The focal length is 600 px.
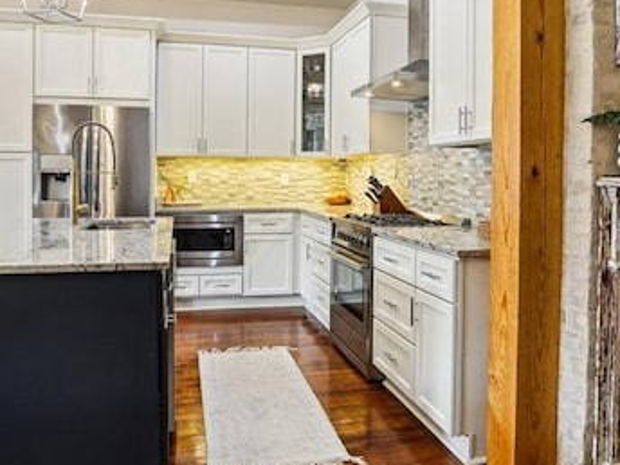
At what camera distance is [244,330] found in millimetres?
5007

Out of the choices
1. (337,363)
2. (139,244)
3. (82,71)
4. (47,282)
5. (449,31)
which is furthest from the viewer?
(82,71)

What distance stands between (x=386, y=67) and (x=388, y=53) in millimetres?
118

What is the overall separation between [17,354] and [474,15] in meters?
2.49

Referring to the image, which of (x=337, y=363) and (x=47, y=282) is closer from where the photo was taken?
(x=47, y=282)

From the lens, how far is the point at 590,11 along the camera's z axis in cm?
213

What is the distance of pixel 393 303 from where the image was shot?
331cm

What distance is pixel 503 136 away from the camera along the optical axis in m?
2.34

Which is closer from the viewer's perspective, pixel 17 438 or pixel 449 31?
pixel 17 438

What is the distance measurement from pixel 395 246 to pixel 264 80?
10.5 feet

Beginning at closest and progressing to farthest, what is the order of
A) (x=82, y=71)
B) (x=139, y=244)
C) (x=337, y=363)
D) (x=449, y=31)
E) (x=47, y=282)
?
(x=47, y=282)
(x=139, y=244)
(x=449, y=31)
(x=337, y=363)
(x=82, y=71)

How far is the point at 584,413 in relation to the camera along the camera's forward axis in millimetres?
2268

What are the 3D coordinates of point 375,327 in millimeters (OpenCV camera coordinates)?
(396, 553, 3585)

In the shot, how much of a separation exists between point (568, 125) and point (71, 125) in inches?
175

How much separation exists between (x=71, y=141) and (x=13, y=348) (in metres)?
3.60

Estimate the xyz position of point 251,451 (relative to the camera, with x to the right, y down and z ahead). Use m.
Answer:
(-0.26, 0.99, 2.84)

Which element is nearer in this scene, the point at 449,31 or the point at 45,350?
the point at 45,350

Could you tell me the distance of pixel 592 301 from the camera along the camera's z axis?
222 cm

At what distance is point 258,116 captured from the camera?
5.91 metres

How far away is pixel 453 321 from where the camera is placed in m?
2.66

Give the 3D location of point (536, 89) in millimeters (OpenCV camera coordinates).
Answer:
(878, -556, 2234)

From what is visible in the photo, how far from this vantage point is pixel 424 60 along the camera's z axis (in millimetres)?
3844

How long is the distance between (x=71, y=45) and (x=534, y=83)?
4492 millimetres
